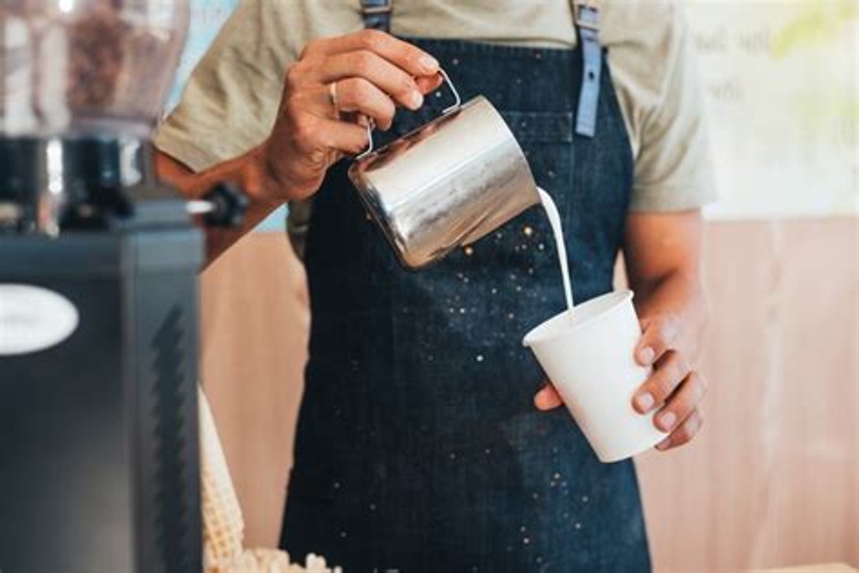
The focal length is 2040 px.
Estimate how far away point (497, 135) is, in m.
1.39
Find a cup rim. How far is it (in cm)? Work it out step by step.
Location: (577, 327)
Edge pixels: (522, 343), (633, 292)
Size in the image = √((633 - 522)² + (343 - 292)²) = 122 px
Actual size ≈ 8.3 cm
Distance from the camera = focal length · actual size / size in the image = 2040 · 8.3 / 122 = 138.8 cm
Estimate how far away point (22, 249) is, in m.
1.02
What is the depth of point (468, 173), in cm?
138.8
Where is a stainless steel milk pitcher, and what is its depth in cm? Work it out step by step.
Location: (446, 182)
Edge pixels: (374, 218), (517, 144)
Size in the image = √((517 - 374)² + (218 - 144)²) = 161 px
Actual size ≈ 11.0 cm
Distance from the camera = focal length · actual size / size in the image = 2040 · 11.0 / 161 = 139.4 cm
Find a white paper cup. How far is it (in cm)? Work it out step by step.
Location: (598, 372)
Edge pixels: (577, 307), (626, 457)
Size in the image = √((626 - 577)² + (457 - 307)²) = 158 px
Actual size ≈ 10.8 cm
Distance from the camera = focal length · actual size / size in the image = 2040 · 10.8 / 158 = 139.4 cm
